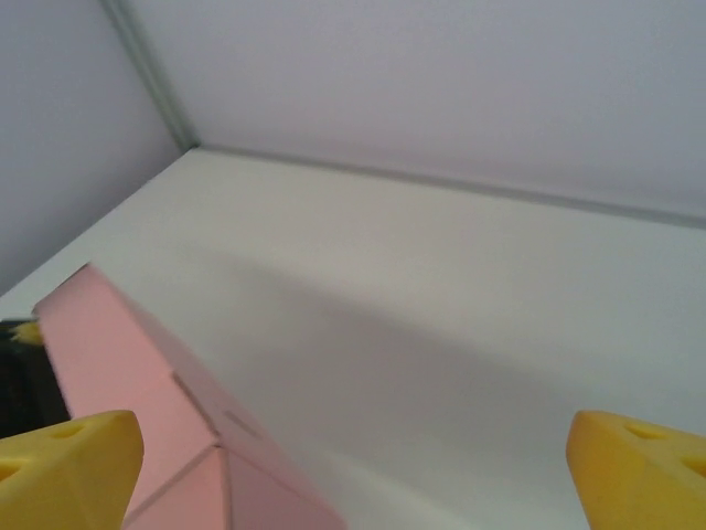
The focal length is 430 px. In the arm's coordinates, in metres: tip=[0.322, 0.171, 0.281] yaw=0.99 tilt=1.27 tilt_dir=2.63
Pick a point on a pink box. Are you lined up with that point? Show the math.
Pink box: at (156, 432)
Going straight down, the gripper lands: below the image
Offset right in the image: about -0.086 m
Offset up in the image: about 0.026 m
Image right, in the arm's axes = (cos(yaw), sin(yaw)) = (cos(0.99), sin(0.99)) = (0.549, 0.836)
Image up, in the arm's axes = (-sin(yaw), cos(yaw)) = (-0.836, 0.549)
Move = offset right * image right + offset up * image up = -0.086 * (0.549, 0.836) + 0.026 * (-0.836, 0.549) = (-0.069, -0.058) m
New position = tip + move = (0.322, 0.171) + (-0.069, -0.058) = (0.253, 0.113) m
Distance to move = sqrt((-0.069)^2 + (-0.058)^2) = 0.090 m
Lined up (within 0.02 m)? 0.090 >= 0.02, so no
